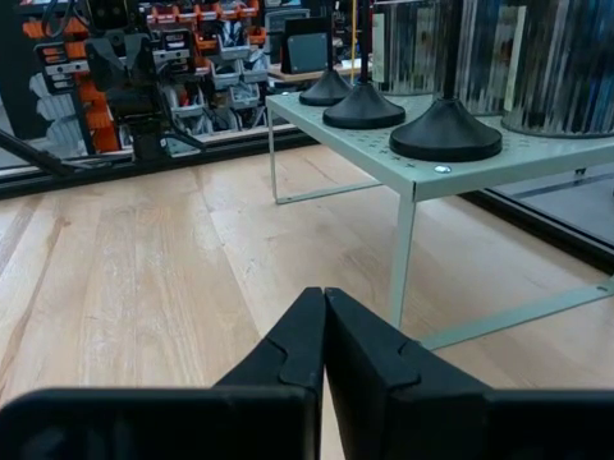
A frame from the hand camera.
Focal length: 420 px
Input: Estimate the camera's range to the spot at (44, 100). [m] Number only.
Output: 2.40
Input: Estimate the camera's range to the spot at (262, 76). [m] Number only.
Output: 2.21
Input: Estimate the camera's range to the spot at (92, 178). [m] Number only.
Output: 0.65
